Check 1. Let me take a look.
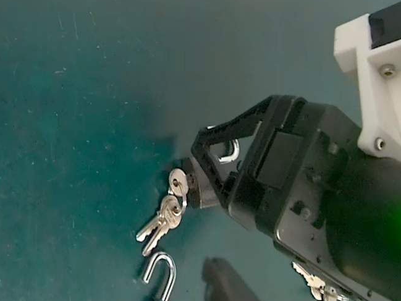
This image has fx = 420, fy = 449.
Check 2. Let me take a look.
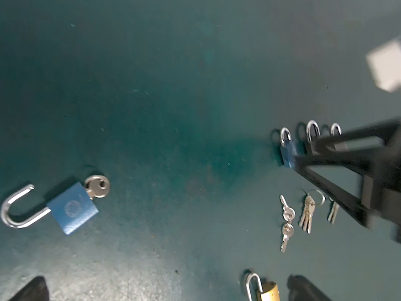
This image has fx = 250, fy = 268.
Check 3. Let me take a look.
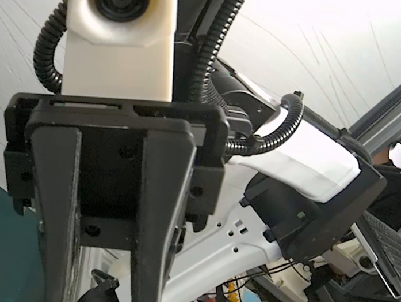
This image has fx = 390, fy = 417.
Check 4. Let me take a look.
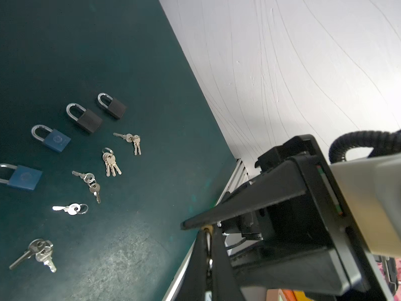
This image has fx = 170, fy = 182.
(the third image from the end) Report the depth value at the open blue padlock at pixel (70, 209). The camera is 15.2 cm from the open blue padlock at pixel (70, 209).
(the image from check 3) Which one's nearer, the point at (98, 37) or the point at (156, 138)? The point at (98, 37) is the nearer one.
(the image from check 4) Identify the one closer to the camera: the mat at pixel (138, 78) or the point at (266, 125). The mat at pixel (138, 78) is closer.
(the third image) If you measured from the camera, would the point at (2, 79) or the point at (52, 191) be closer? The point at (52, 191) is closer.
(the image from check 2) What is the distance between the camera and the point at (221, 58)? Close to 25.6 cm.
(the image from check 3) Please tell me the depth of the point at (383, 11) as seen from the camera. That's 72.9 cm.
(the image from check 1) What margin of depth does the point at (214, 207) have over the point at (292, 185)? Depth difference is 11.3 cm.
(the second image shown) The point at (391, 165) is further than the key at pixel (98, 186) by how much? By about 4.4 cm.
